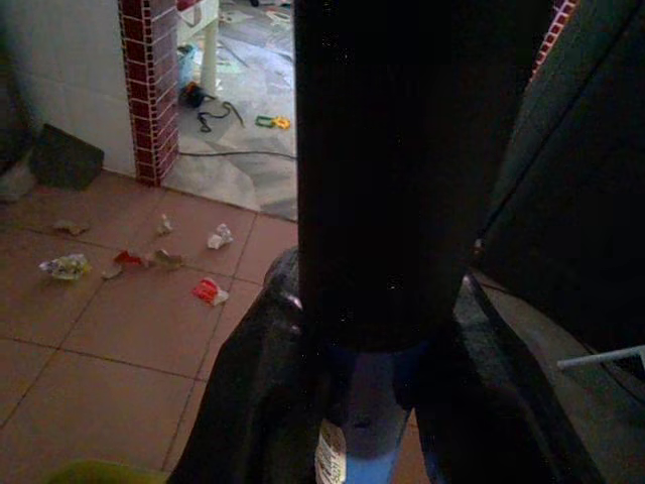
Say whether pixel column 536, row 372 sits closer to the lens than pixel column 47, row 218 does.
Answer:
yes
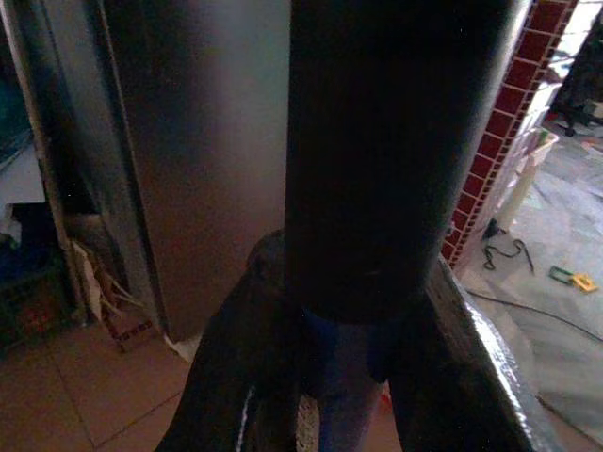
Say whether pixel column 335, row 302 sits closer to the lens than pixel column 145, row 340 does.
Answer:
yes
